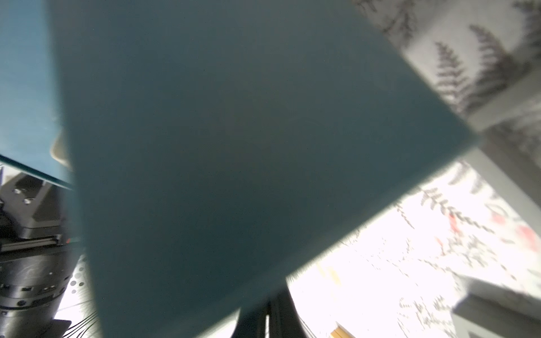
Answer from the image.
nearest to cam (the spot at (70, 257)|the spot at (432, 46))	The spot at (432, 46)
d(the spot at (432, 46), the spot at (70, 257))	33.6 centimeters
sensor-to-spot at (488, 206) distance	10.0 centimeters
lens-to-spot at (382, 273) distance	18.8 centimeters
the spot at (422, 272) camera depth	14.8 centimeters
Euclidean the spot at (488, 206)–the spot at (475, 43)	7.6 centimeters
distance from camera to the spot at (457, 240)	11.8 centimeters
